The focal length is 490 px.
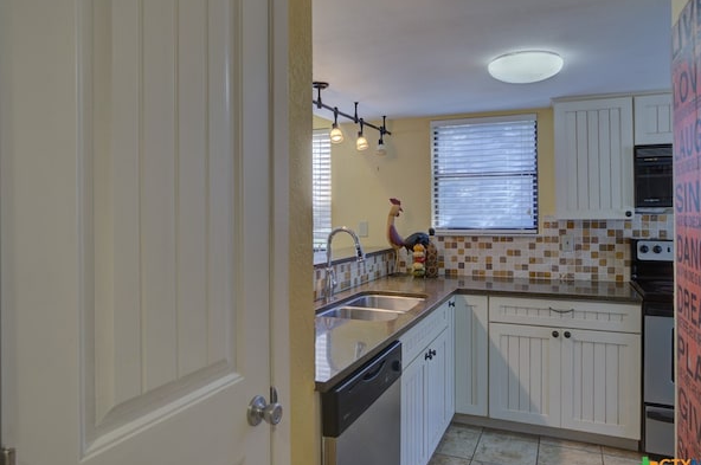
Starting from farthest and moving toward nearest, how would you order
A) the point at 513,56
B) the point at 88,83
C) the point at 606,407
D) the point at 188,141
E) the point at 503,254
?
the point at 503,254
the point at 606,407
the point at 513,56
the point at 188,141
the point at 88,83

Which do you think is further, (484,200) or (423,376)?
(484,200)

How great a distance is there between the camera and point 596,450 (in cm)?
280

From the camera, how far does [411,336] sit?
7.07 feet

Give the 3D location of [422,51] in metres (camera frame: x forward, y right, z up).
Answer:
(2.29, 0.34, 0.85)

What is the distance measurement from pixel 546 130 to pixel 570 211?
0.66 meters

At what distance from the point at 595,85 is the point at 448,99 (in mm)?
877

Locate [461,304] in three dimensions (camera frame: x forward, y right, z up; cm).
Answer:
(310, 71, -46)

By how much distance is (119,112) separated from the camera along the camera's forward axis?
2.34ft

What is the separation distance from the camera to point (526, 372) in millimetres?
2965

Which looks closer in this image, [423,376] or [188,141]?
[188,141]

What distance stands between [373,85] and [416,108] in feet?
2.27

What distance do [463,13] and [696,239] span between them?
3.82 feet

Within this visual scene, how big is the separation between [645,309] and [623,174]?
889 millimetres

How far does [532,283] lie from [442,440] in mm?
1225

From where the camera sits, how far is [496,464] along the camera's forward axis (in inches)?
104

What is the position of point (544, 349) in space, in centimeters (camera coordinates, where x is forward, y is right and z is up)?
(292, 118, -71)

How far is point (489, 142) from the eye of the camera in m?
3.61

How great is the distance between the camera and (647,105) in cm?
299

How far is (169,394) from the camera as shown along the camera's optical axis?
2.68ft

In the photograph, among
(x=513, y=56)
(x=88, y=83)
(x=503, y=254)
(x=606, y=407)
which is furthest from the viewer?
(x=503, y=254)

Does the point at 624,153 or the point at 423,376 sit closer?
the point at 423,376

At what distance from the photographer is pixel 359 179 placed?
4002 millimetres
